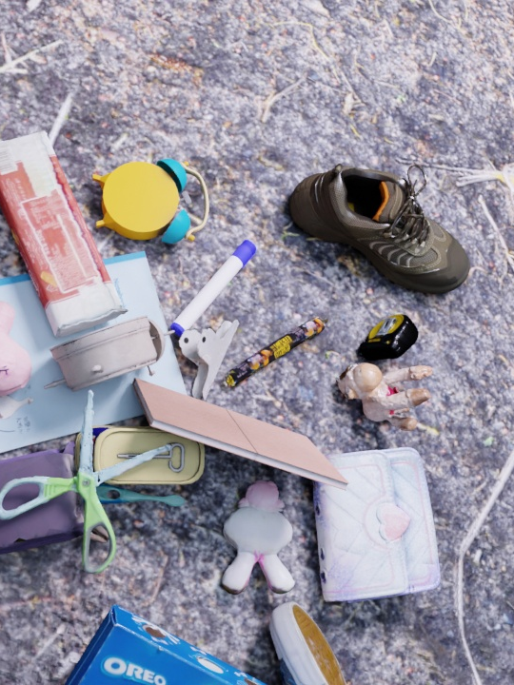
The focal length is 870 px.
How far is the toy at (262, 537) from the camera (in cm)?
92.8
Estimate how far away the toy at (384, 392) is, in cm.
100.6
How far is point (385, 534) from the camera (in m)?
0.921
